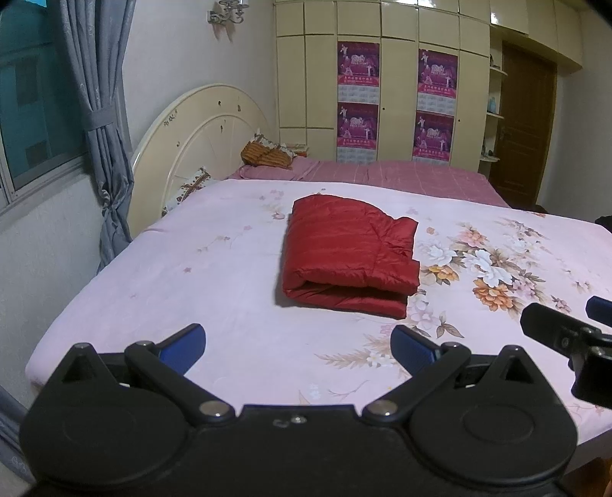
Judge whether the pink floral bedsheet seen at 190,267 lies more than 30 centimeters away from the camera. (yes/no)
yes

I'd like to know how much farther the cream rounded headboard seen at 199,141 is than the red padded jacket seen at 346,250 from where the camera is. (Unit: centimetres)
~90.0 centimeters

quick q: the grey curtain seen at 99,115 farther from cam than the spot at pixel 72,339? (yes/no)
yes

Is the spot at pixel 204,439 nearer to the point the photo was taken from than the spot at pixel 436,83? (yes/no)
yes

I want to know how far the spot at pixel 204,439 is from the grey curtain seen at 99,115. (Unit: centimetres)
~106.4 centimeters

For this image, determine the depth of the spot at pixel 225,333. (Unit: centimetres)
~40.4 centimeters

More than 50 centimeters between the camera and the spot at pixel 381,195? (yes/no)
yes

